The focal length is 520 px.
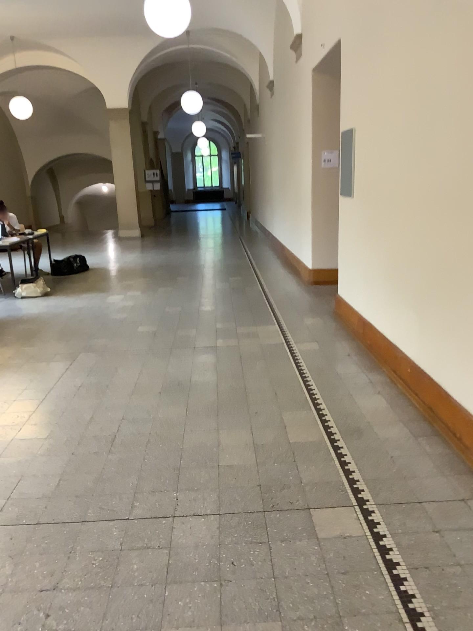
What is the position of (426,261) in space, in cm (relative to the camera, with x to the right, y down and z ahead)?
(115, -29, 318)

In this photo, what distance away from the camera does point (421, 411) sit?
10.5 ft

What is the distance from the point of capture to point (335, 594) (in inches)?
73.3

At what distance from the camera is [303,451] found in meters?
2.84

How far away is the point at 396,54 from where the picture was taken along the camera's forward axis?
11.3ft

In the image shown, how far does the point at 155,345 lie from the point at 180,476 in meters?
2.19

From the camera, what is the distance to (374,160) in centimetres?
408

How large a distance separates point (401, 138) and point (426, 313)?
1.17 meters

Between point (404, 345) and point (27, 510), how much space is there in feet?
8.42

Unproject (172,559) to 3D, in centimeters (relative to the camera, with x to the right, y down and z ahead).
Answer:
(-25, 98, 206)

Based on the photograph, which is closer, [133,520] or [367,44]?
[133,520]

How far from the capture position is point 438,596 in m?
1.83

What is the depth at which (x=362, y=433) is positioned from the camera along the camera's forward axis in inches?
118

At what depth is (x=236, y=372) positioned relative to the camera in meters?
4.04

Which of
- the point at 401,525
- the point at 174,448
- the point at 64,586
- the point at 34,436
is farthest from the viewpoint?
the point at 34,436

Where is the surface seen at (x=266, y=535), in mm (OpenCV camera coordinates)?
(127, 937, 2174)

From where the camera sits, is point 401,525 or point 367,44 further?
point 367,44

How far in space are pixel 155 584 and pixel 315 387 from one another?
6.60 ft

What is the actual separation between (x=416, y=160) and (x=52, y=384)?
9.70 ft

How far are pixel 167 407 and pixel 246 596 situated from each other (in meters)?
1.71

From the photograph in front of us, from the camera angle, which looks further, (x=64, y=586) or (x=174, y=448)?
(x=174, y=448)

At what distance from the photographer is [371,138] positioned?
4098 mm

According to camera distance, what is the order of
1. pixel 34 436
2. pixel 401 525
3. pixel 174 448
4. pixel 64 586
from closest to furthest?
pixel 64 586
pixel 401 525
pixel 174 448
pixel 34 436
